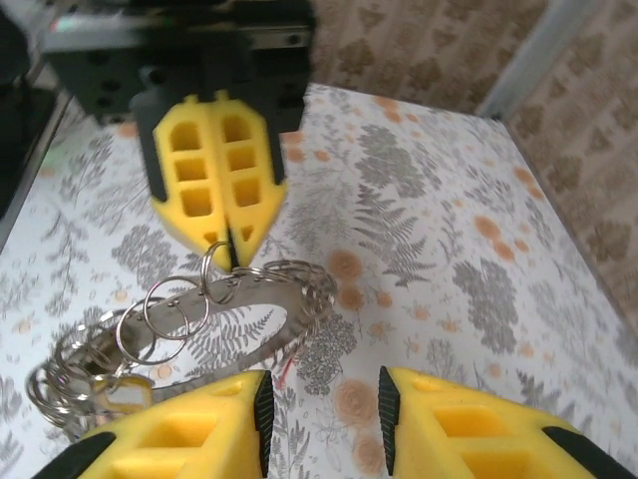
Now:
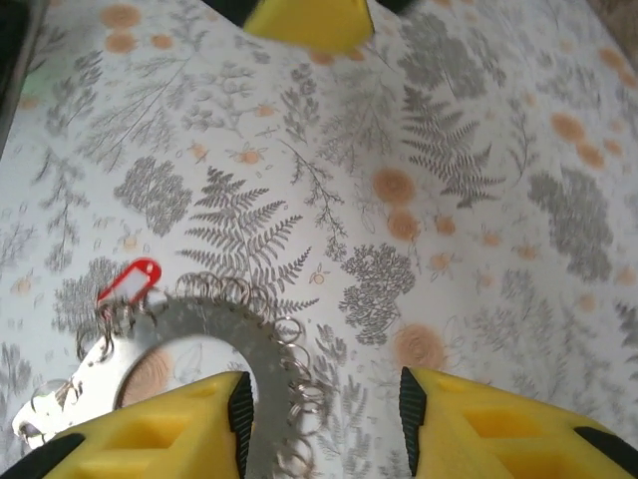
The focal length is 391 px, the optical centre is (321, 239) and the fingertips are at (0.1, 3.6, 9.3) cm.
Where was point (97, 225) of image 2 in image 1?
[94, 278]
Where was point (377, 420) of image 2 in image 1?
[317, 459]
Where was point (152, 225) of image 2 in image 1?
[141, 282]
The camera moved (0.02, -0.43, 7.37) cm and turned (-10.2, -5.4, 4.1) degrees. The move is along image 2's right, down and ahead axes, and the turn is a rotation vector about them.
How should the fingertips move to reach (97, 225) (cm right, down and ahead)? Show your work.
In image 1: (94, 278)
Lens distortion: small
With the camera's turn undone = (94, 278) rotated by (10.2, 5.4, -4.1) degrees = (143, 222)
Disparity in x = 143 - 97 = 46 px
Pixels from centre = 143 - 321 = -178 px
Depth = (focal length * move right - pixels from centre * move ahead) / disparity = (391 * 0.02 - (-178) * 7.37) / 46 = (7.82 - (-1311.86)) / 46 = 1319.68 / 46 = 28.7 cm
Right of the camera ~ -16.7 cm
Down from the camera ~ -1.1 cm
From the fingertips = (right, down, depth) - fingertips = (-16.7, -1.1, 28.7) - (0.1, 3.6, 9.3) = (-16.8, -4.7, 19.4) cm
Would the fingertips close on that exact spot? no
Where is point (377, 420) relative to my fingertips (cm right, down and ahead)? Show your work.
In image 1: (317, 459)
Lens distortion: small
With the camera's turn undone = (317, 459) rotated by (10.2, 5.4, -4.1) degrees = (365, 374)
Disparity in y = 374 - 420 = -46 px
Pixels from centre = 374 - 239 = 135 px
Depth = (focal length * move down - pixels from centre * move ahead) / disparity = (391 * (-0.43) - 135 * 7.37) / (-46) = (-168.13 - 994.95) / (-46) = -1163.08 / (-46) = 25.3 cm
Right of the camera = (x - centre x) * depth / focal length = (377 - 321) * 25.3 / 391 = 3.6 cm
Down from the camera = (y - centre y) * depth / focal length = (420 - 239) * 25.3 / 391 = 11.7 cm
From the fingertips = (right, down, depth) - fingertips = (3.6, 11.7, 25.3) - (0.1, 3.6, 9.3) = (3.5, 8.1, 16.0) cm
Would the fingertips close on that exact spot? no
